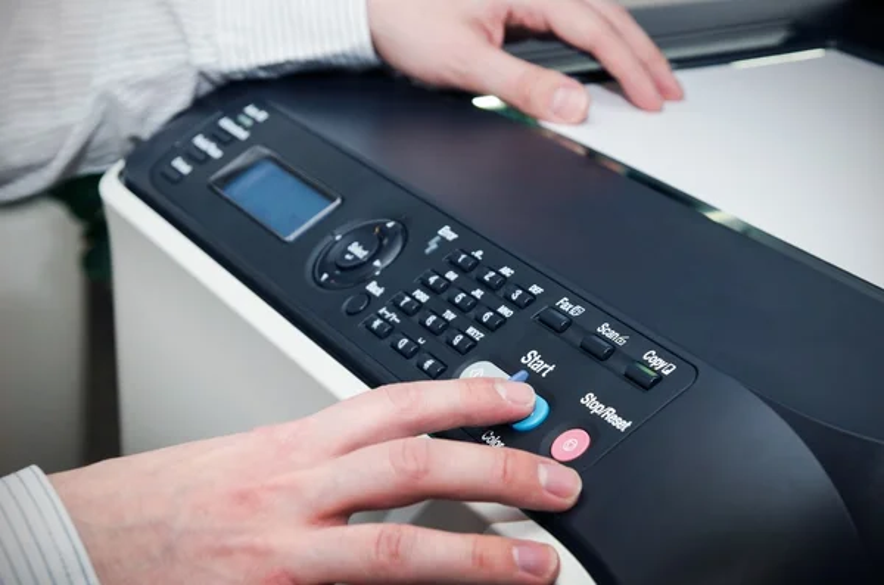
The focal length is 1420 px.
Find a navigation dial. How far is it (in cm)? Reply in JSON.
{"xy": [358, 254], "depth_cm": 47.8}
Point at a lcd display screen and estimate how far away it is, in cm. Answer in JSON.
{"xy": [276, 196], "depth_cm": 51.1}
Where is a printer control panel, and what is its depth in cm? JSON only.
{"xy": [408, 283], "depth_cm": 46.4}
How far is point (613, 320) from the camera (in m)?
0.44
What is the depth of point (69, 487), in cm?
45.5
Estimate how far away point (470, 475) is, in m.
0.41
